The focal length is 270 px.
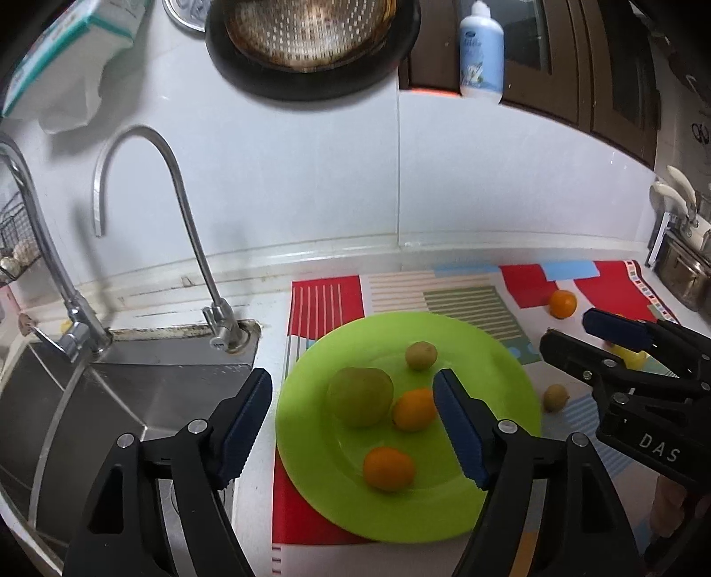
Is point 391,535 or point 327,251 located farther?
point 327,251

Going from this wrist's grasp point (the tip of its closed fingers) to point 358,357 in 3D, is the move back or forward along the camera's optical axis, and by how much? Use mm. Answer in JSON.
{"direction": "forward", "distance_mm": 125}

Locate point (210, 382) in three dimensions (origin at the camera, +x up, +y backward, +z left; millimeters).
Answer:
(-92, -273, 163)

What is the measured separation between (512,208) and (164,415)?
0.53 metres

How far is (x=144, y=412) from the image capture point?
23.5cm

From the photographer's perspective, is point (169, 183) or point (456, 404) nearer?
point (456, 404)

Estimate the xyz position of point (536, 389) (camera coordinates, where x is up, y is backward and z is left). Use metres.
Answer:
(-0.086, -0.215, -0.181)

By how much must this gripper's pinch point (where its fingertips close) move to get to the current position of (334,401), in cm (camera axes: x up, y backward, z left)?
(-3.7, -5.8, 1.2)

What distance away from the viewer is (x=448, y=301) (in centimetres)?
32.5

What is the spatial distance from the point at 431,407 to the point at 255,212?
29.1cm

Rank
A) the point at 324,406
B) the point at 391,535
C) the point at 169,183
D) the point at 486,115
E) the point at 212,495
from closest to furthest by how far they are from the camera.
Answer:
1. the point at 212,495
2. the point at 391,535
3. the point at 324,406
4. the point at 486,115
5. the point at 169,183

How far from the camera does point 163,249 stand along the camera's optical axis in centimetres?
32.7

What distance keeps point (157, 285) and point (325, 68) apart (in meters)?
0.38

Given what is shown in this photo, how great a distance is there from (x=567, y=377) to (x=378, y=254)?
27.8 centimetres

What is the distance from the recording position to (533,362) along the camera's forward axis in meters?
0.24

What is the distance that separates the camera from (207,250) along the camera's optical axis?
0.34 meters

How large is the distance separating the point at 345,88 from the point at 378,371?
0.28 metres

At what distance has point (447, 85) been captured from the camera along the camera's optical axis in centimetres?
27.8

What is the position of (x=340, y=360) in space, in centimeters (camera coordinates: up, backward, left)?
(-5.5, -25.0, 1.1)

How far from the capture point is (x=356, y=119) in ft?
0.84

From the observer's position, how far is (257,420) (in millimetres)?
95

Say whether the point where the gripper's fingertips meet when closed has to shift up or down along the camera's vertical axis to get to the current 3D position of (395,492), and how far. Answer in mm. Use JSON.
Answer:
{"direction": "down", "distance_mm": 99}

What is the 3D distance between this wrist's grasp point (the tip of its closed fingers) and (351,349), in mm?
130

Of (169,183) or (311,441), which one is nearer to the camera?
(311,441)

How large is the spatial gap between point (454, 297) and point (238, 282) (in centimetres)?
28.9

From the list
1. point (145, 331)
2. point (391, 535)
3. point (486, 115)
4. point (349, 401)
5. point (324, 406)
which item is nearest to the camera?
point (391, 535)

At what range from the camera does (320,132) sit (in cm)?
26.2
